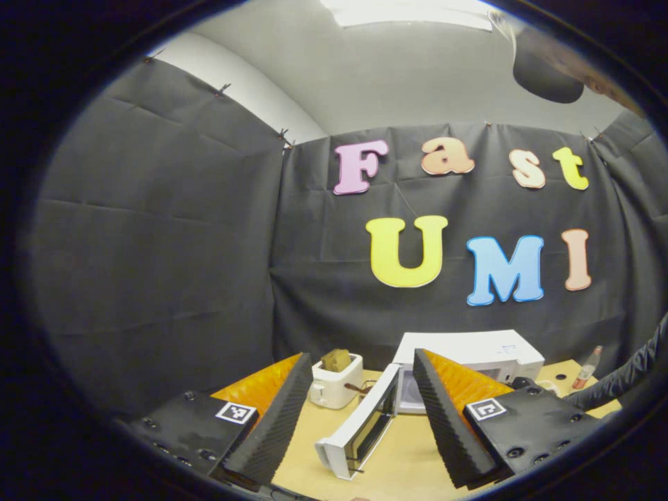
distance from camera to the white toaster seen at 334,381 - 0.554 m
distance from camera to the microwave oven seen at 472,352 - 0.477 m
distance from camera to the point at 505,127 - 0.781 m
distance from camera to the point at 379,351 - 0.840 m
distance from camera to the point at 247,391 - 0.085 m
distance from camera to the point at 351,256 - 0.975 m
